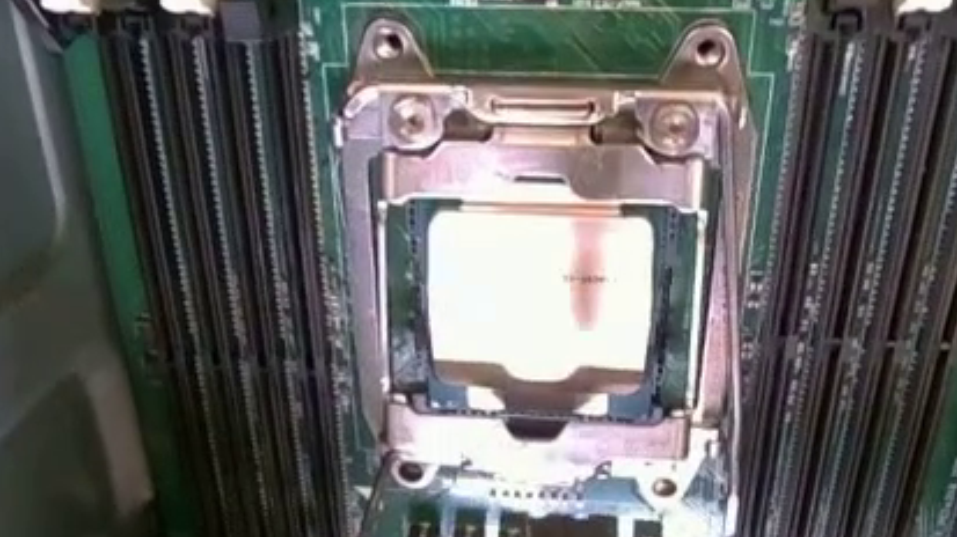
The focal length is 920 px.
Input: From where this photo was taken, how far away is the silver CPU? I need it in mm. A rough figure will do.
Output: 175
